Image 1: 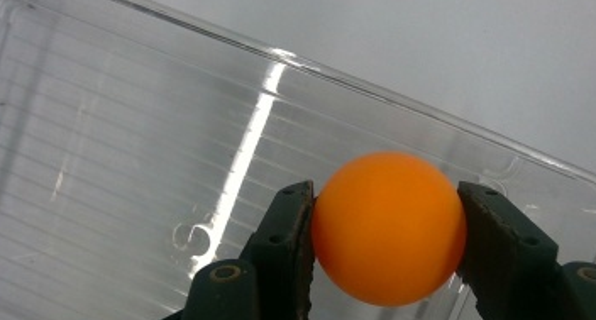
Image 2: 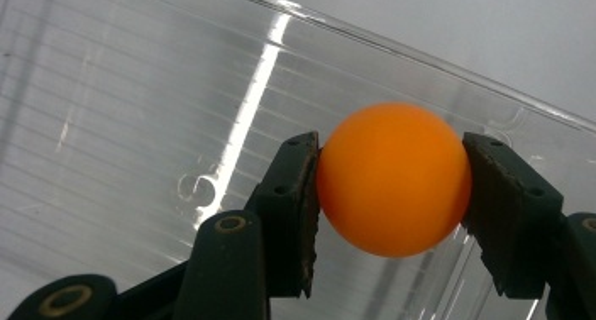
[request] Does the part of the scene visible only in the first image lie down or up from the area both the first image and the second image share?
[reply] up
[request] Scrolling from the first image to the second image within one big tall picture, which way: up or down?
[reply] down
